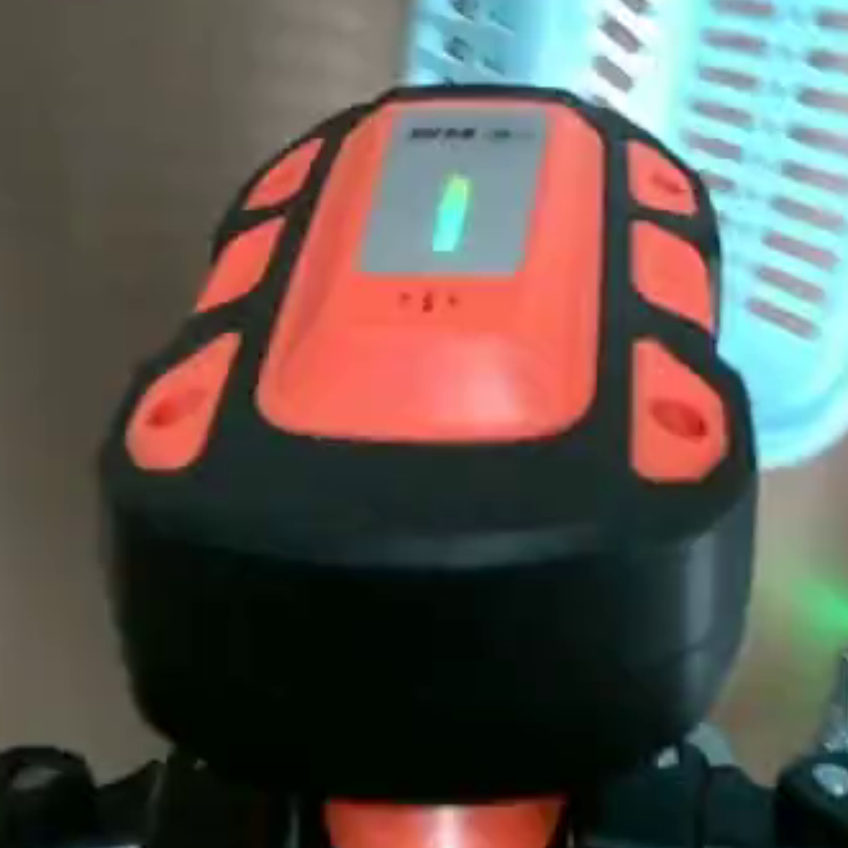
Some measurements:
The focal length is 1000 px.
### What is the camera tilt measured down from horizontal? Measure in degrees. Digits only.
53

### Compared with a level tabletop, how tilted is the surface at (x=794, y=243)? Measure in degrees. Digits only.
86

